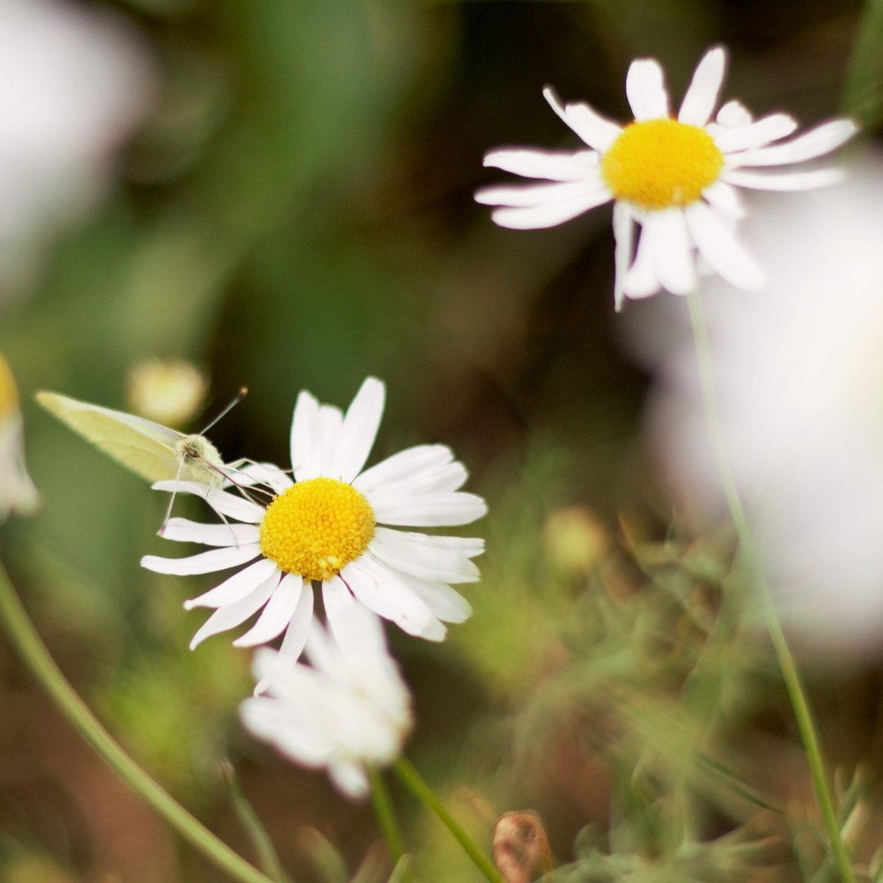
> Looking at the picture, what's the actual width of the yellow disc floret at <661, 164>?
Approximately 12 mm.
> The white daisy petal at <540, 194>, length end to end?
I'd say 14 mm.
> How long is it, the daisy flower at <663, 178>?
Approximately 39 mm.
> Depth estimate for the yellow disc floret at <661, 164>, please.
Maybe 136 mm.
